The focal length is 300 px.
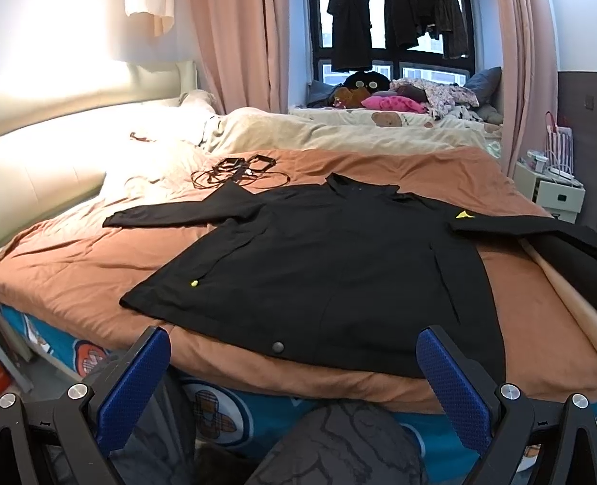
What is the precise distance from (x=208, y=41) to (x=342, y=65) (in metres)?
1.034

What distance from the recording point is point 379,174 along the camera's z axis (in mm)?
1049

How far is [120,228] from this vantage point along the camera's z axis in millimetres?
750

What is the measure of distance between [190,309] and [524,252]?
672 millimetres

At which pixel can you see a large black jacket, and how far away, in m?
(326, 268), 0.500 m

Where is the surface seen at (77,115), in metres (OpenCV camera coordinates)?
(-1.019, -0.593, 0.998)

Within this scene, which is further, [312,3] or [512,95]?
[312,3]

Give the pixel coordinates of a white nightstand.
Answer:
[551, 192]

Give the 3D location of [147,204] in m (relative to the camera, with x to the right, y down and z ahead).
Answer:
(-0.531, -0.134, 0.942)

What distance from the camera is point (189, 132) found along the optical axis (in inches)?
54.16

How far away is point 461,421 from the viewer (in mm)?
69

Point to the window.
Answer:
(377, 11)

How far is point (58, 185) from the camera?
0.901m

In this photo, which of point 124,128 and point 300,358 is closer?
point 300,358

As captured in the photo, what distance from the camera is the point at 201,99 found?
1.693 meters

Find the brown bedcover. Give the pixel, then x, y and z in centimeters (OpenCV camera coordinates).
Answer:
[77,259], at (-53.8, 4.0, 57.8)

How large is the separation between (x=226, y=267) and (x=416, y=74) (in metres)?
2.737

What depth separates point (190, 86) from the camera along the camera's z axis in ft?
5.928

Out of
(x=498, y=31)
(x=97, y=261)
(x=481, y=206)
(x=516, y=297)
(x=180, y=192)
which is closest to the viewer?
(x=516, y=297)

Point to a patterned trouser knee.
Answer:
(335,465)

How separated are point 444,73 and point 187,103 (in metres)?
2.286

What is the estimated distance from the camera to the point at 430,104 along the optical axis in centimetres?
172.5
